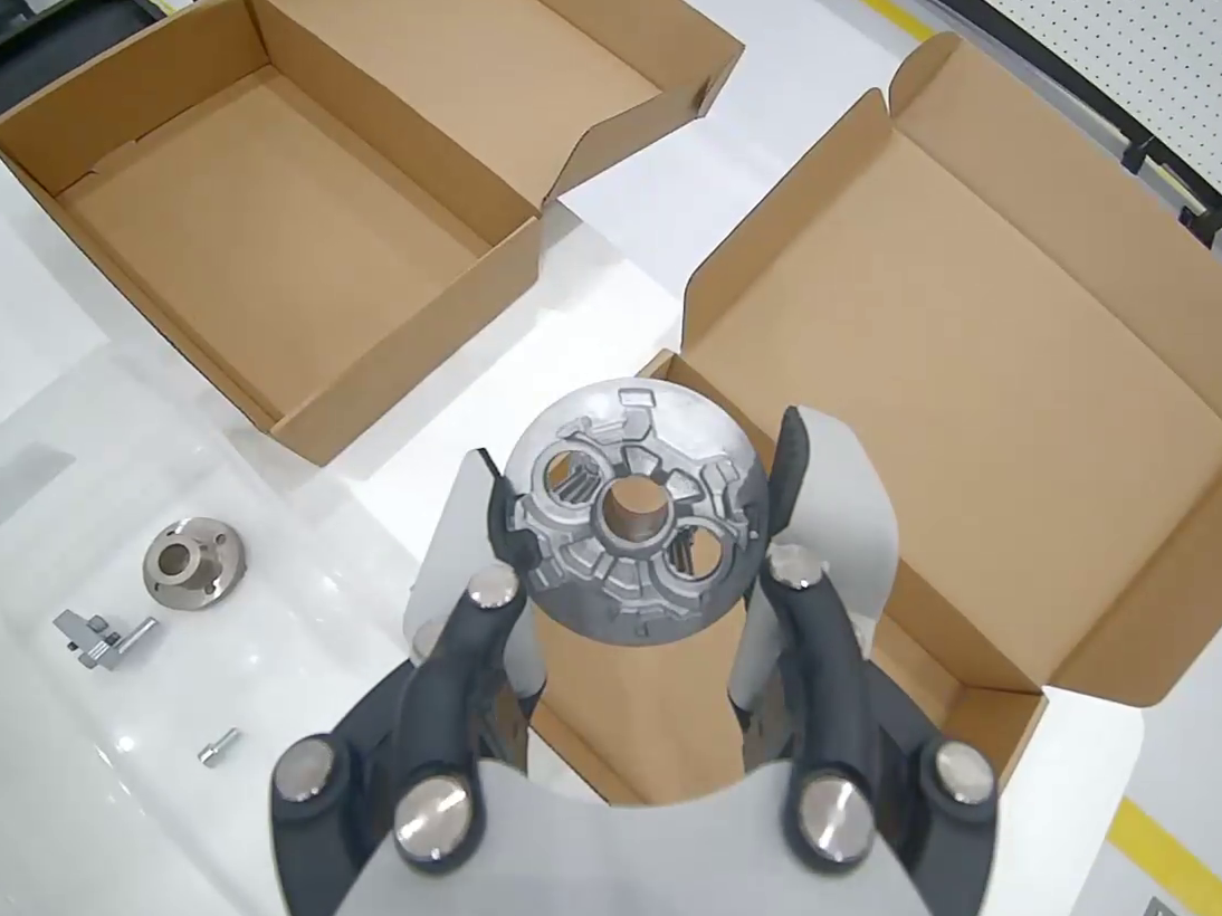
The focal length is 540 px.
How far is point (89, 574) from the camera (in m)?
0.299
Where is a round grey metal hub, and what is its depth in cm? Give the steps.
Location: (628, 457)
Endpoints: (625, 379), (654, 643)
Size in pixels = sqrt((654 - 625)^2 + (643 - 379)^2) = 266 px
Real size: about 5.6 cm
Distance from the camera = focal length * real size / size in pixels = 540 * 5.6 / 266 = 11.4 cm
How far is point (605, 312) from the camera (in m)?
0.411
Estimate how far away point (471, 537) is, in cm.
9.6
